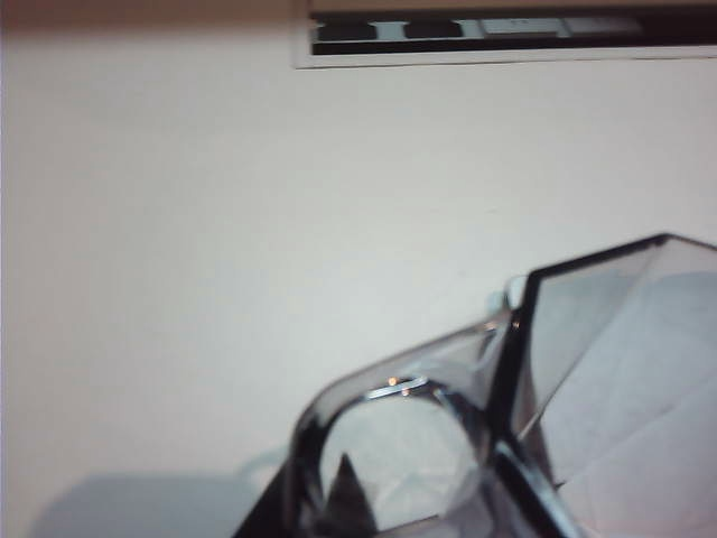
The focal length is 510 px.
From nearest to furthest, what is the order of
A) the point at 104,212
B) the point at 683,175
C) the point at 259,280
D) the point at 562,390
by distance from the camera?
the point at 562,390
the point at 259,280
the point at 104,212
the point at 683,175

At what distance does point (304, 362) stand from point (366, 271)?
0.196 ft

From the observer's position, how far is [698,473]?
0.634 ft

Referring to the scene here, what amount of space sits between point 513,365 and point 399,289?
7.1cm

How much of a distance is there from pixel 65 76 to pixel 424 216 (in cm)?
27.6

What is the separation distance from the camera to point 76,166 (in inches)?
12.16

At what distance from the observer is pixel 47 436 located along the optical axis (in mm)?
215

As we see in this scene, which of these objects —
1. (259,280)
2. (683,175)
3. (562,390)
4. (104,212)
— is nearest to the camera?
(562,390)

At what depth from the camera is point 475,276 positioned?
26.8 cm

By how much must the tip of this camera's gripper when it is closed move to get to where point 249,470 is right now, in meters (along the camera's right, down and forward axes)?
(-0.039, 0.044, 0.114)

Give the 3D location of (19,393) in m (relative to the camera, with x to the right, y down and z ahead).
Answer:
(-0.154, 0.055, 0.226)

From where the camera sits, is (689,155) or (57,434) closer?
(57,434)

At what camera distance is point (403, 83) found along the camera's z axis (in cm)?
36.4

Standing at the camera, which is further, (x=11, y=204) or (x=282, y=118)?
(x=282, y=118)

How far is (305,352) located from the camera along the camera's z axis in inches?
9.46

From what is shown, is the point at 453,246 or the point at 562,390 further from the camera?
the point at 453,246

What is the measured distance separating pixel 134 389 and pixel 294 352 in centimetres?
7.2

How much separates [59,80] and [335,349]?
0.942 feet

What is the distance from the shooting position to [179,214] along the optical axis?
288 millimetres

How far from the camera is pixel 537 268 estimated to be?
271 mm

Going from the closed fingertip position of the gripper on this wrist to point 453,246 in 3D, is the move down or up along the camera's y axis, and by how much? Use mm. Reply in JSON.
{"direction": "up", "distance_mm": 51}

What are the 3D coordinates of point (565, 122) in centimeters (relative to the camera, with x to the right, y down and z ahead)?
(13.2, -9.9, 34.2)

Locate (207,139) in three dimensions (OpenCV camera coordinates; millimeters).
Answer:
(-102, -83, 325)

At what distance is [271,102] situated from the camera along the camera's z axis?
0.348 m

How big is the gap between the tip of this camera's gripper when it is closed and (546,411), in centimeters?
13.7

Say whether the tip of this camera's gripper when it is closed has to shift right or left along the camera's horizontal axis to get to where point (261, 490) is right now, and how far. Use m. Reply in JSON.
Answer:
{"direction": "left", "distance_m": 0.033}

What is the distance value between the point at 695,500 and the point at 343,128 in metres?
0.268
